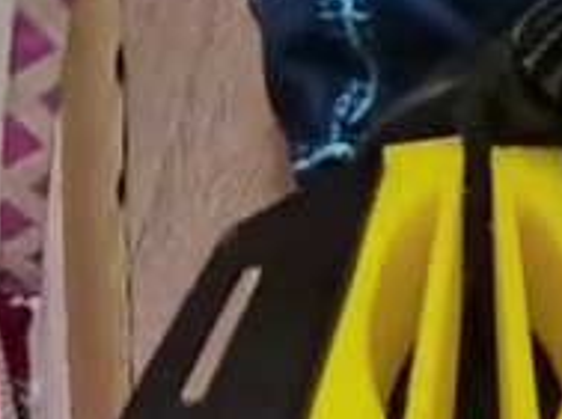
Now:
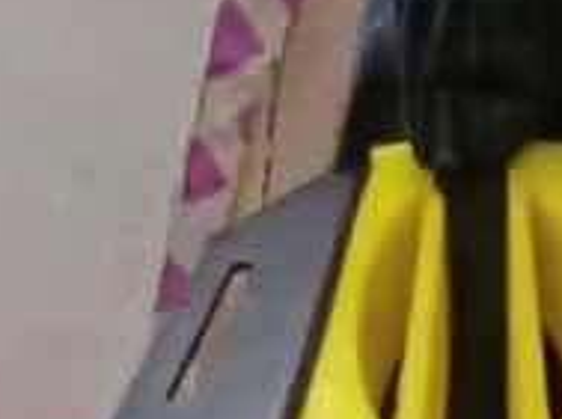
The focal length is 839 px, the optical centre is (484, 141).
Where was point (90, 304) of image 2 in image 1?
out of view
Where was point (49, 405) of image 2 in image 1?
out of view
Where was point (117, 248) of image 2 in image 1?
out of view
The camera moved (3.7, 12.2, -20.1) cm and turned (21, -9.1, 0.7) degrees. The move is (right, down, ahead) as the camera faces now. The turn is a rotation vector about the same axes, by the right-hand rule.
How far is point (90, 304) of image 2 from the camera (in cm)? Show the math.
Match in image 1: out of view, so can't triangulate
Depth ≈ 277.2 cm
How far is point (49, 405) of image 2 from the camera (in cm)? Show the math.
Match in image 1: out of view, so can't triangulate
Depth ≈ 297.0 cm
